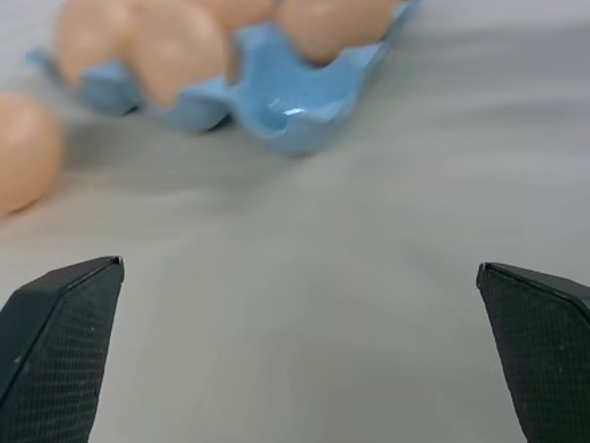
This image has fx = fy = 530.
Find the distance between the egg at (x=0, y=151) and the camera.
=> approximately 17.3 cm
Find the distance between the point at (x=18, y=213) and the egg at (x=0, y=151).
=> approximately 3.0 cm
Estimate the camera's range to the point at (x=87, y=292).
=> approximately 8.1 cm
Any idea how far the point at (x=96, y=399) is from the point at (x=304, y=126)?
=> approximately 12.7 cm
